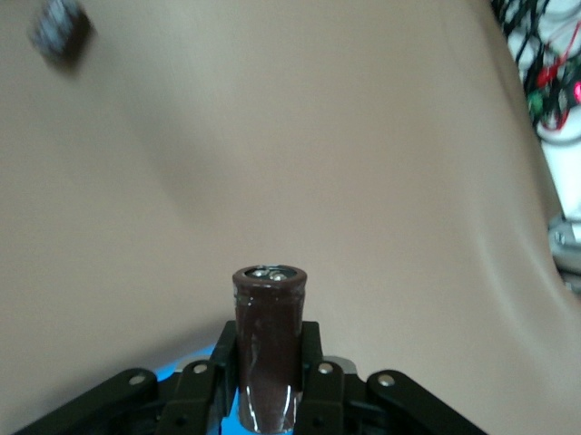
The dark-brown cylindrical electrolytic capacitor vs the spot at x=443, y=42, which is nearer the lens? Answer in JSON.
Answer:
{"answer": "dark-brown cylindrical electrolytic capacitor"}
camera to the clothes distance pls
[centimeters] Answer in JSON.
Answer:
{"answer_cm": null}
